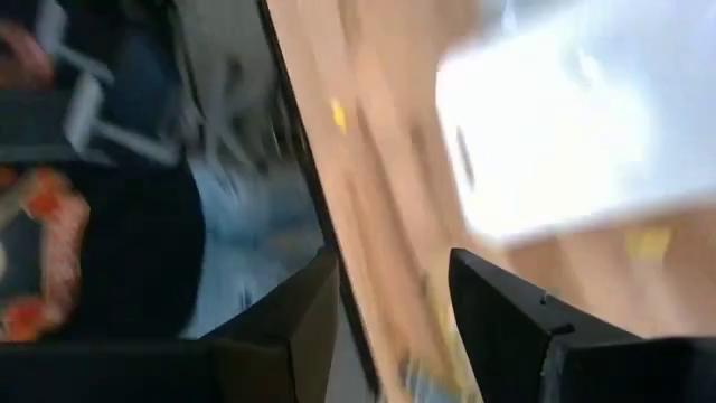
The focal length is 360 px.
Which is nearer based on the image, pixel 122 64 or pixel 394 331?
pixel 394 331

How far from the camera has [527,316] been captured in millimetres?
65

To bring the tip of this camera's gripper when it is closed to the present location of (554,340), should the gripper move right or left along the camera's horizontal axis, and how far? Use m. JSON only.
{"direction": "right", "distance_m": 0.020}

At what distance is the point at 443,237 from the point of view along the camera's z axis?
35.3 cm

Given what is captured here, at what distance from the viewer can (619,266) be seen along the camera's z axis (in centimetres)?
26.4

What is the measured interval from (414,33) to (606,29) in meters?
0.20

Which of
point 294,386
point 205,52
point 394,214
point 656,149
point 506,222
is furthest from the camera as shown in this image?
point 205,52

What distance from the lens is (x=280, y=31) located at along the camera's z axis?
494 mm

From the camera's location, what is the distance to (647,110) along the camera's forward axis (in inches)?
8.12

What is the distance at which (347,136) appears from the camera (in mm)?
425

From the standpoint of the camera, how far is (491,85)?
0.25 metres

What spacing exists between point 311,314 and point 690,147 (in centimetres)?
23.4

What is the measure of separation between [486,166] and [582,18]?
0.10 metres

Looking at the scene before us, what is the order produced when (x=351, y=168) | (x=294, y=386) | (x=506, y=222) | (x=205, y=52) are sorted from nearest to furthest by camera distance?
(x=294, y=386), (x=506, y=222), (x=351, y=168), (x=205, y=52)

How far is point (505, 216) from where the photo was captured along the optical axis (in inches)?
10.10

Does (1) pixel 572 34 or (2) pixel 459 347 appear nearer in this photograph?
(1) pixel 572 34

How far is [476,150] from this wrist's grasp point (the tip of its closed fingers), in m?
0.18

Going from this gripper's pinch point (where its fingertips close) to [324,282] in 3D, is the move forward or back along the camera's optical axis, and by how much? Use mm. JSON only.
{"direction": "back", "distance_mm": 30}

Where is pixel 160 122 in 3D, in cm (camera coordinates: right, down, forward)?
(-87.0, -33.4, 153.1)

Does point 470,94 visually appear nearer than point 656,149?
No

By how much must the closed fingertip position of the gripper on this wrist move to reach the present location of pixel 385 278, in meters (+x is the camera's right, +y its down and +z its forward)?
(0.012, 0.065, 0.286)

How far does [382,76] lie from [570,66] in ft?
0.68

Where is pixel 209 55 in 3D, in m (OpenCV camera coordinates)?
(-0.908, -0.851, 2.103)

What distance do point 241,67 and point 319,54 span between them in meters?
1.67

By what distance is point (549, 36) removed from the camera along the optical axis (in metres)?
0.23

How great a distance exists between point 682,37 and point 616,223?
0.13m

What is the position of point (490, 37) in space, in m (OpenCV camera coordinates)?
(0.086, -0.111, 0.246)
